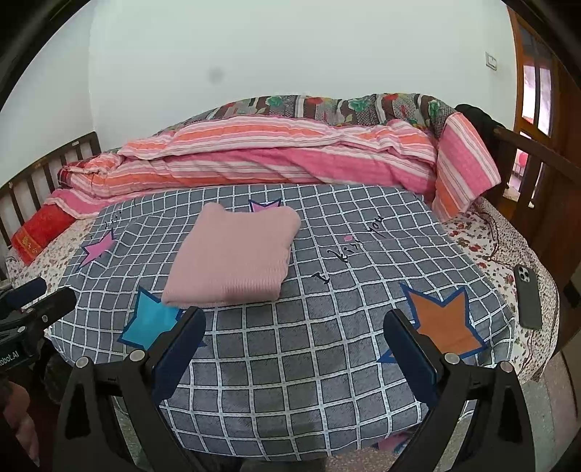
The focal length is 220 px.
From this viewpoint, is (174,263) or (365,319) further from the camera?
(174,263)

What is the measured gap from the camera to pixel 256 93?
0.671m

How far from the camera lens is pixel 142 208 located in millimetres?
546

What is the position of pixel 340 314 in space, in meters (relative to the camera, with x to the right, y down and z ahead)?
(0.061, 0.091, 0.287)

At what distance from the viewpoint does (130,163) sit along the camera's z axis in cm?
61.4

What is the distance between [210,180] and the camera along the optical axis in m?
0.616

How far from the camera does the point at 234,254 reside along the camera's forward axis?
1.094ft

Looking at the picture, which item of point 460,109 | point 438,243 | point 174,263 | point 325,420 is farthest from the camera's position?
point 460,109

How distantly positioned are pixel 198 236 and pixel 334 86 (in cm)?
67.0

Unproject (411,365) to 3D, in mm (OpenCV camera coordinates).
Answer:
(48, 49, 74)

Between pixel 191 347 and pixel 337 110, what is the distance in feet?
2.490

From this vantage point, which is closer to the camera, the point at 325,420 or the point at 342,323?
the point at 325,420

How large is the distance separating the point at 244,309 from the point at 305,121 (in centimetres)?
57.6

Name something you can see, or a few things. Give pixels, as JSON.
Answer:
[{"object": "phone", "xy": [528, 295]}]

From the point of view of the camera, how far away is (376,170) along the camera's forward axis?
0.555 m

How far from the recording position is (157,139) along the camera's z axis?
24.86 inches

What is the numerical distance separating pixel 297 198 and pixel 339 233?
15.7 centimetres

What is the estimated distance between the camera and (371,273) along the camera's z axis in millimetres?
336
